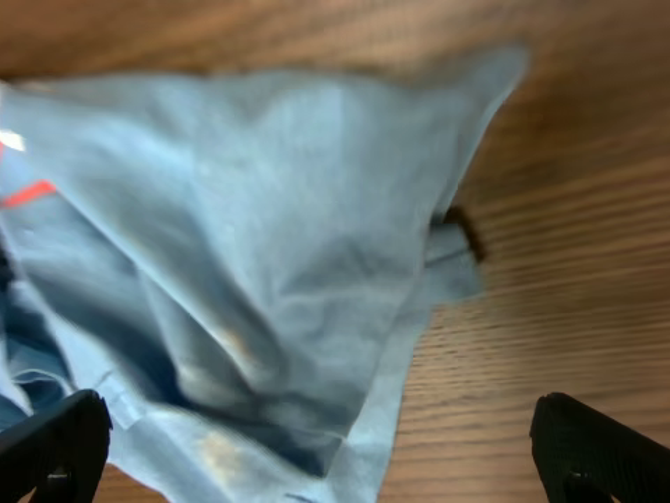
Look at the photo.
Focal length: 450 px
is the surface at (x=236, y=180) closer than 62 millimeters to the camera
no
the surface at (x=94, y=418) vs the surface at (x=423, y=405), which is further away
the surface at (x=423, y=405)
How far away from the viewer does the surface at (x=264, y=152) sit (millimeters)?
133 millimeters
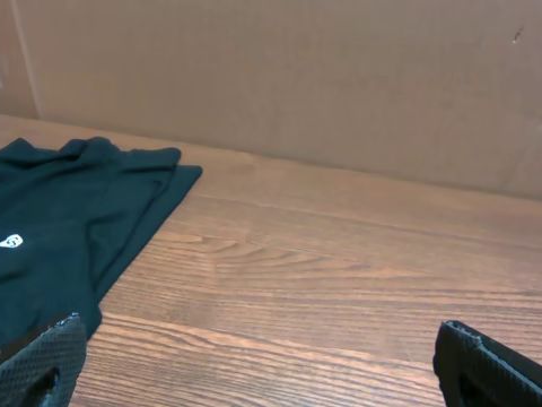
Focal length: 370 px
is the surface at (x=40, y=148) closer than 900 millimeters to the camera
yes
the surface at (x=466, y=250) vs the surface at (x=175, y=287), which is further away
the surface at (x=466, y=250)
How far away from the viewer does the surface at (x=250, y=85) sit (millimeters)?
560 millimeters
